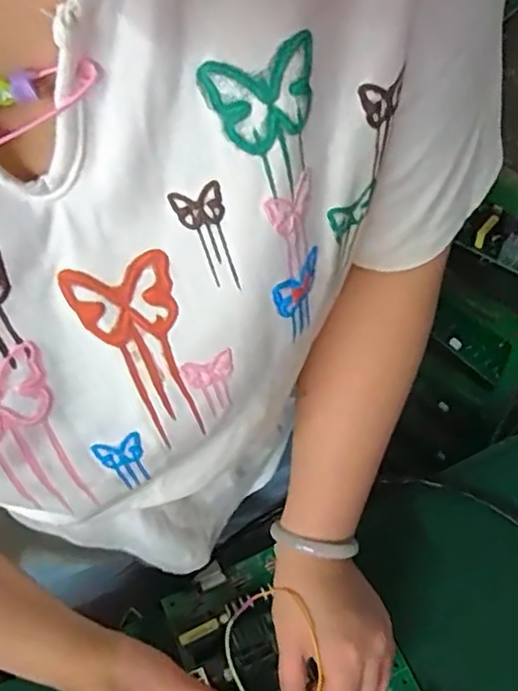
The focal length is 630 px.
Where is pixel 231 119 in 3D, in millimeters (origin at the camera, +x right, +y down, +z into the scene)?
(-8, -72, 218)

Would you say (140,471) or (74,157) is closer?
(74,157)

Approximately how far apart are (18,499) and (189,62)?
0.19 m

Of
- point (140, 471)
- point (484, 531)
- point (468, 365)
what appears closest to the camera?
point (140, 471)

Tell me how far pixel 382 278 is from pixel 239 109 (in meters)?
0.18

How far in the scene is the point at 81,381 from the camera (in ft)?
0.87

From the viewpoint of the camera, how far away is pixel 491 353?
69.9cm

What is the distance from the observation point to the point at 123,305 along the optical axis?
0.25 meters

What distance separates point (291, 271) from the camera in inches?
10.16

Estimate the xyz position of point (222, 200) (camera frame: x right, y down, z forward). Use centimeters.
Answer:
(-1.2, -4.9, 23.3)

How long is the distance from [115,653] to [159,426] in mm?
198

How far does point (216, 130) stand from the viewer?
0.726 ft

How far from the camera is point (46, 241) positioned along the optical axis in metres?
0.24

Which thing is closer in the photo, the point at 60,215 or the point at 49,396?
the point at 60,215

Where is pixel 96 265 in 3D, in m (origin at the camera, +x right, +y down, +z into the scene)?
(-0.058, -0.028, 0.244)

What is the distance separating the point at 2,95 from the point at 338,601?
0.32 meters

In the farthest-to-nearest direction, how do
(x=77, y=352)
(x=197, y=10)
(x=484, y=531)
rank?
1. (x=484, y=531)
2. (x=77, y=352)
3. (x=197, y=10)

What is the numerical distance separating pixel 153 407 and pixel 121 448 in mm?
26

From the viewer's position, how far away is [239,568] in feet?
1.66

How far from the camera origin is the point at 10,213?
232 millimetres

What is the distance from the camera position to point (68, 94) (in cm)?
21.1

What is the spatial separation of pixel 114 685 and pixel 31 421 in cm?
20.9
